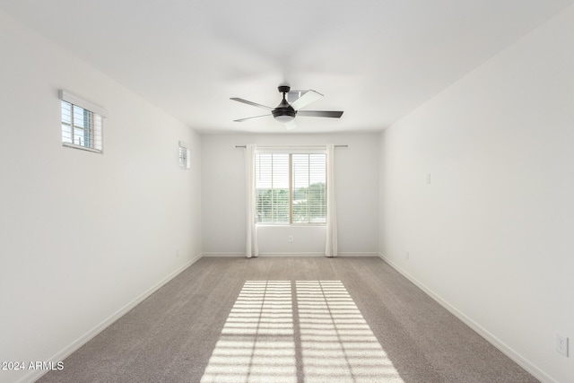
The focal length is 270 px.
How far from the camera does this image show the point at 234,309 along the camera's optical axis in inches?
121

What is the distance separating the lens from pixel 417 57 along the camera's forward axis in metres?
2.33

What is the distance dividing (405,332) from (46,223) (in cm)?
315

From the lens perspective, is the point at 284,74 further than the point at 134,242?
No

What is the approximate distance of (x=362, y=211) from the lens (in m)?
5.53

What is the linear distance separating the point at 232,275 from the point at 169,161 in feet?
6.64

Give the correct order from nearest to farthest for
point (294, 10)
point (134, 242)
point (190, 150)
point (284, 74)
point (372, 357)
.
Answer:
point (294, 10), point (372, 357), point (284, 74), point (134, 242), point (190, 150)

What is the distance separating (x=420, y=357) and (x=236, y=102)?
3266mm

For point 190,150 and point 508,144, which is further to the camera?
point 190,150

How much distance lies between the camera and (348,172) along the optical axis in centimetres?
551

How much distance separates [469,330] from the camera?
2586mm

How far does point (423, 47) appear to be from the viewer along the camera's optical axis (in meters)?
2.15

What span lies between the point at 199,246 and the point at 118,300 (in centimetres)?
257

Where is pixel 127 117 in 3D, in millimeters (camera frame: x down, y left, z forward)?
(-838, 1793, 3080)

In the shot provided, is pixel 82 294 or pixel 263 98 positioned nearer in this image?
pixel 82 294

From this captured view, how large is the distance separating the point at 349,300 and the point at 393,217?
2015 mm

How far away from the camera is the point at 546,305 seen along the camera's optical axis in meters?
1.88

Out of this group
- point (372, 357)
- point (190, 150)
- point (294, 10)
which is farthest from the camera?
point (190, 150)

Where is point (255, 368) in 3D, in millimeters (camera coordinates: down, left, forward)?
(1339, 241, 2072)

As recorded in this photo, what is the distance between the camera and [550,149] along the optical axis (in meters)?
1.86

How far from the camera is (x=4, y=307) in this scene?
1732mm

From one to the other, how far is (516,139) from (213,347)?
2.99 meters

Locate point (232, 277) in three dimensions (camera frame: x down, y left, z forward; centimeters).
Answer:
(133, 84, 423)
